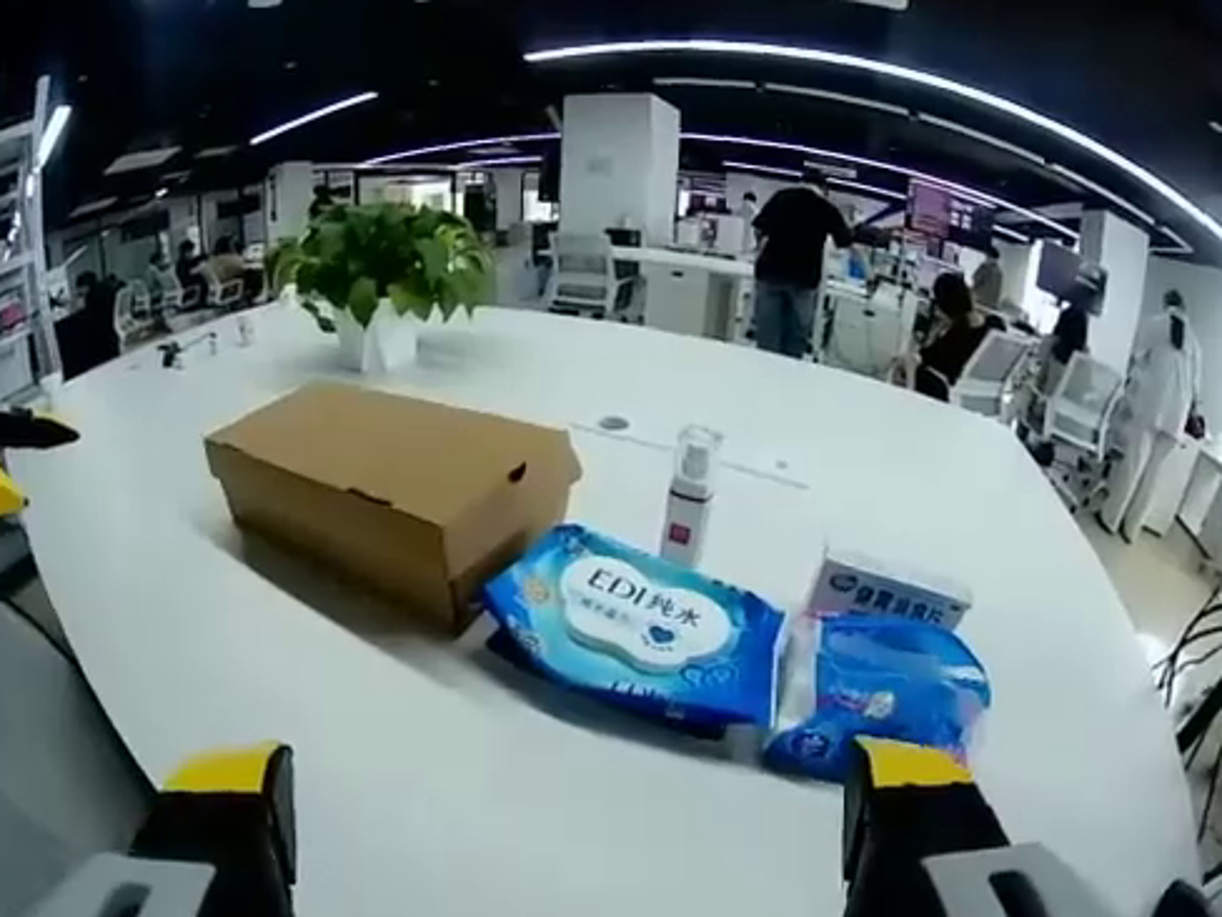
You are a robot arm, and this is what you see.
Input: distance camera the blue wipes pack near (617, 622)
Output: About 306 mm
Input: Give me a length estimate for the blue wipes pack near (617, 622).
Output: About 176 mm
